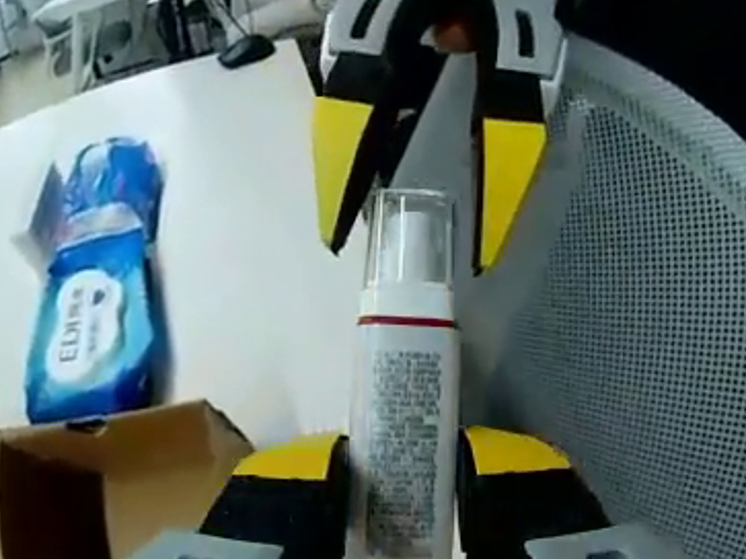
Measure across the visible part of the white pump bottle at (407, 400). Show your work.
Physical size ~ 2.7 cm
Edges: (353, 398), (458, 403)
Apparent size = sqrt((458 - 353)**2 + (403 - 398)**2) = 105 px
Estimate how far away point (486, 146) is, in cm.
12.9
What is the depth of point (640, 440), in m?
0.196
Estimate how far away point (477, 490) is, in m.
0.078
